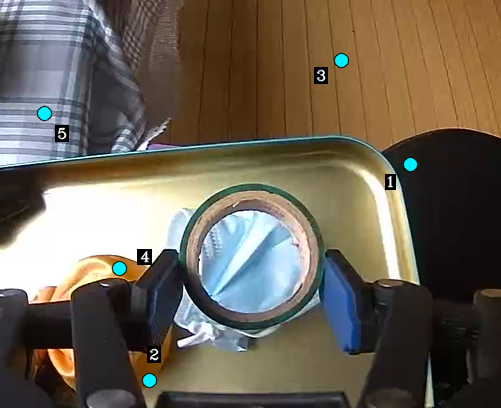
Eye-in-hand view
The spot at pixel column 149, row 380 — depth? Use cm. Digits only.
23.8
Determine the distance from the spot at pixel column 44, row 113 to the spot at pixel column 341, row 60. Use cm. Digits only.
63.1
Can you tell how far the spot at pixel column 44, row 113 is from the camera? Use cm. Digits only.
32.7
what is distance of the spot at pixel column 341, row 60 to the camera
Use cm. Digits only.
83.3
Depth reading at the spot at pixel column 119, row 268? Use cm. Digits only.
25.2
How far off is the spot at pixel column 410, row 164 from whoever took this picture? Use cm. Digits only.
45.4
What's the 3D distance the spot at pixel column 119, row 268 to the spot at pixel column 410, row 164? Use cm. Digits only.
31.5
